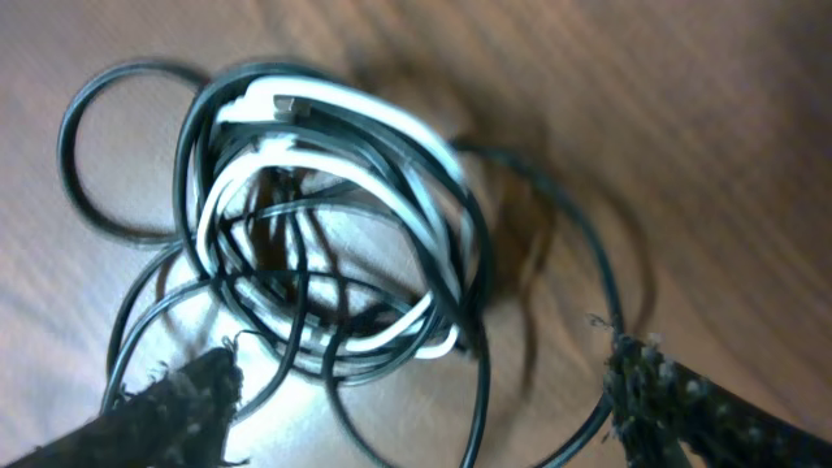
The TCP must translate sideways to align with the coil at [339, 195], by 0.031 m to the left.
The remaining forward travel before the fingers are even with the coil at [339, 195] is 0.095 m.
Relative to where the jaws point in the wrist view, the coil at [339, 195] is 0.012 m up.
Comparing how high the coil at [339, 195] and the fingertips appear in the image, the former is higher.
